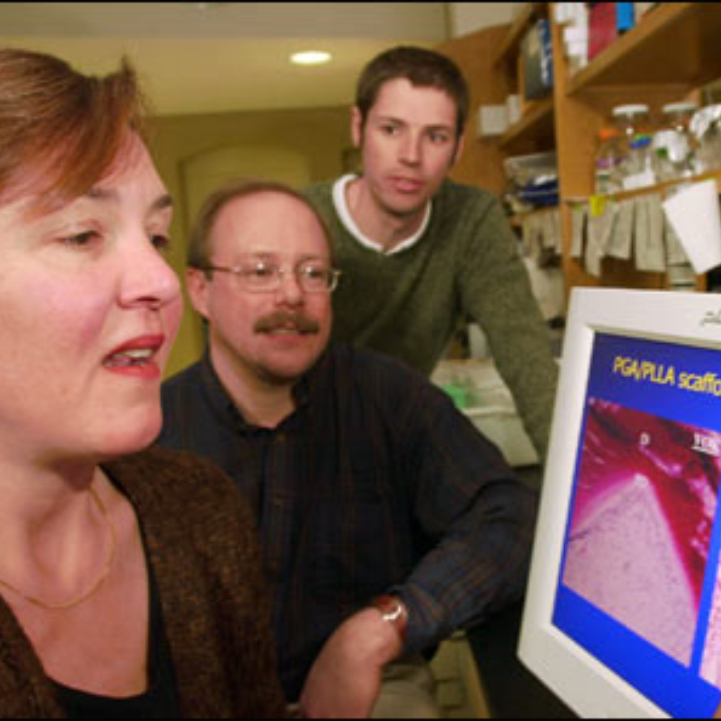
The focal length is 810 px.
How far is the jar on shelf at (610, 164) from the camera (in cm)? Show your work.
Edge pixels: (610, 125), (606, 194)
Real span ≈ 16.3 cm
Span in the image = sqrt((610 - 606)^2 + (194 - 125)^2) = 69 px
Depth = focal length * real span / span in the image = 810 * 16.3 / 69 = 191.3 cm
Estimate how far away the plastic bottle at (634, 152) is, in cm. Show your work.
Edge pixels: (629, 104), (637, 189)
Real span ≈ 18.5 cm
Span in the image = sqrt((637 - 629)^2 + (189 - 104)^2) = 85 px
Depth = focal length * real span / span in the image = 810 * 18.5 / 85 = 176.3 cm
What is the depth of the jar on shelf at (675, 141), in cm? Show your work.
Edge pixels: (675, 102), (676, 178)
Real span ≈ 13.9 cm
Span in the image = sqrt((676 - 675)^2 + (178 - 102)^2) = 76 px
Depth = focal length * real span / span in the image = 810 * 13.9 / 76 = 148.1 cm
